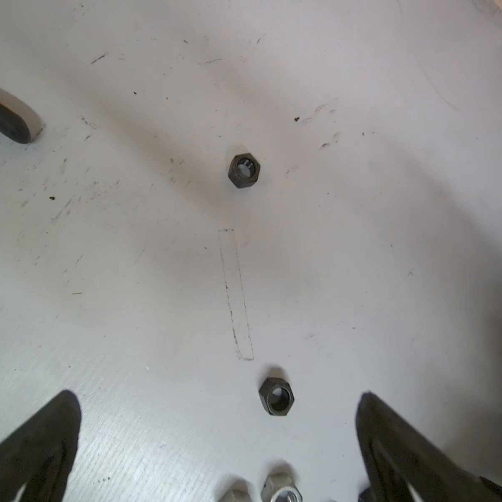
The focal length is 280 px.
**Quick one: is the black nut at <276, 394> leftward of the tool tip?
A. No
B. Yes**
A

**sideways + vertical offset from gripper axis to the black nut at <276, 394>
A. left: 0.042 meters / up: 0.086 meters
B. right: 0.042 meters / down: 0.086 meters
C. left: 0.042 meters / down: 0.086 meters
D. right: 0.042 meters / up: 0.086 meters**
B

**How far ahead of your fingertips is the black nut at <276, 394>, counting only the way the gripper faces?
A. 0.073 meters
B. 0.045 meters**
A

